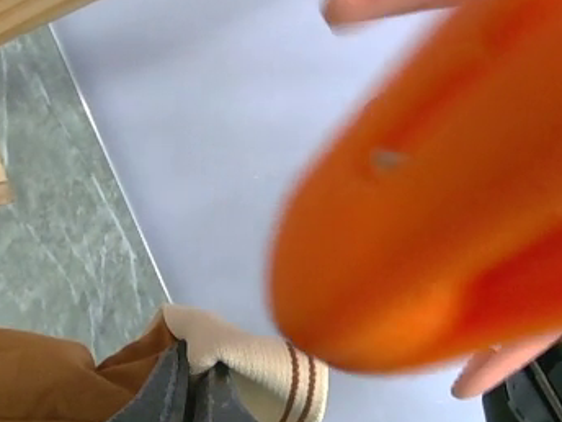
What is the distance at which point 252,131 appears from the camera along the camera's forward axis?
0.720m

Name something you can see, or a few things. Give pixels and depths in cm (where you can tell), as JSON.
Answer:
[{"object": "orange clip", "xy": [521, 170]}, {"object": "pale beige waistband", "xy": [268, 381], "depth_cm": 14.6}]

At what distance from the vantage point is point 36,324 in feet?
1.667

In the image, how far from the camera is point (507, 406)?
330mm

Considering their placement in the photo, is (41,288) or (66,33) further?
(66,33)

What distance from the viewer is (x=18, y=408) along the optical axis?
186mm

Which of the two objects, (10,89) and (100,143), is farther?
(100,143)

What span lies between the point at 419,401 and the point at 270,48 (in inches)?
17.58

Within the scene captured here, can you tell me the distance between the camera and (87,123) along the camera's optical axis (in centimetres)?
67.9

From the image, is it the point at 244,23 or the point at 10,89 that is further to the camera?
the point at 244,23

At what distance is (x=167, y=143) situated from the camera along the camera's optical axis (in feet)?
2.443

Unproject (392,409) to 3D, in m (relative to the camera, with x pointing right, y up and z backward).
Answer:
(0.139, -0.247, -0.786)

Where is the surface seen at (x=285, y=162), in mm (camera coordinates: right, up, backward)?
(3, 52, -722)

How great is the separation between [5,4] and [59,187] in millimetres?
241

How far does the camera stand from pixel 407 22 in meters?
0.657

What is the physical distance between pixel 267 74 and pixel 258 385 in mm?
582

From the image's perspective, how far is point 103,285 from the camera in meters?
0.617

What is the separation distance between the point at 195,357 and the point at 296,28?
587 mm
